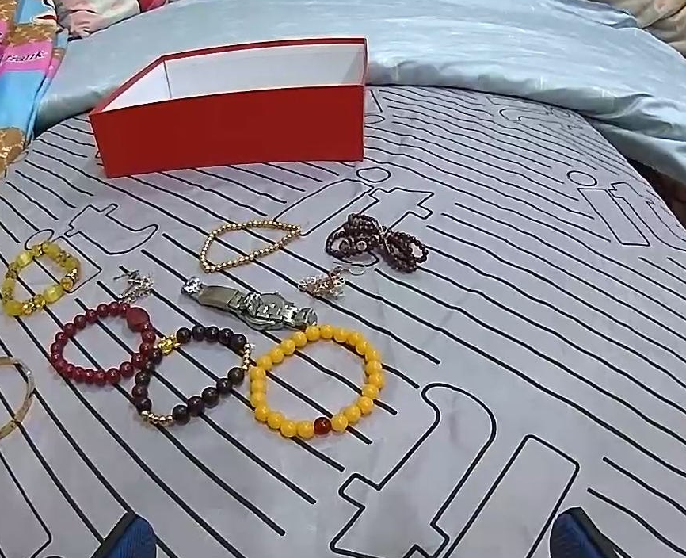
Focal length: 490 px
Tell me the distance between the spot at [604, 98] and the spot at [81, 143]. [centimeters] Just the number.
60.1
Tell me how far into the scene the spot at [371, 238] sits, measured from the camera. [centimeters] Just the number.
30.3
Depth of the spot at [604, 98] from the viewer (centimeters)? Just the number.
51.4
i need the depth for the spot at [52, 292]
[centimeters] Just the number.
27.8
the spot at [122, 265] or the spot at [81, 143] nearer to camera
spot at [122, 265]
